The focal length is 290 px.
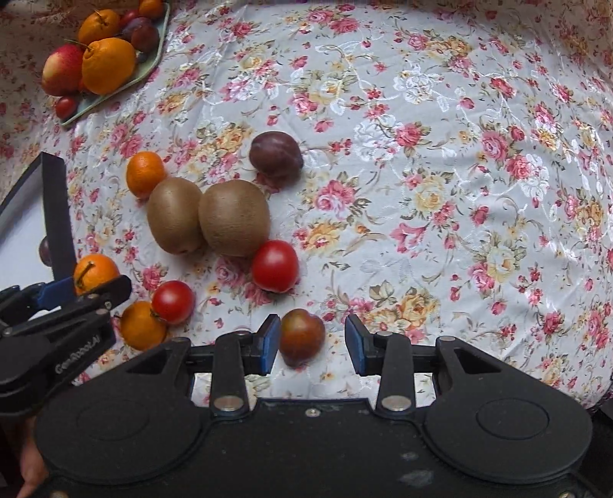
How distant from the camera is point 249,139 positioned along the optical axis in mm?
218

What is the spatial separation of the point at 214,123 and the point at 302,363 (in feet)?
0.698

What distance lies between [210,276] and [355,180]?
0.135 metres

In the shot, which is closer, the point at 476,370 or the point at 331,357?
the point at 476,370

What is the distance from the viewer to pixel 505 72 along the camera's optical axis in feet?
0.658

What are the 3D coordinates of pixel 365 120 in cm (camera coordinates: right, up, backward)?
(4.1, 10.6, -21.1)

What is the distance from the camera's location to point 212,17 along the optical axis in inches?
8.63

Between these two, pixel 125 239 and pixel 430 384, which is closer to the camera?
pixel 430 384

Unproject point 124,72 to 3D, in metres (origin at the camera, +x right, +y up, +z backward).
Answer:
(-0.205, 0.193, -0.211)

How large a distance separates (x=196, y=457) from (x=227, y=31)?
327mm

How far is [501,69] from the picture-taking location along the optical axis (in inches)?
7.91

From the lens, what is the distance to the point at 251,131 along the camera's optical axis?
0.716 ft

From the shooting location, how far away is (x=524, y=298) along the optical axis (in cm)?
19.3

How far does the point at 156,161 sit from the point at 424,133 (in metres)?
0.220

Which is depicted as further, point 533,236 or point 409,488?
point 533,236

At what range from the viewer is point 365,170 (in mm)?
209

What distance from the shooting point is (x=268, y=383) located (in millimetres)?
198

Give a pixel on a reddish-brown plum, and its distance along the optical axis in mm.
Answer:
(301, 335), 184 mm
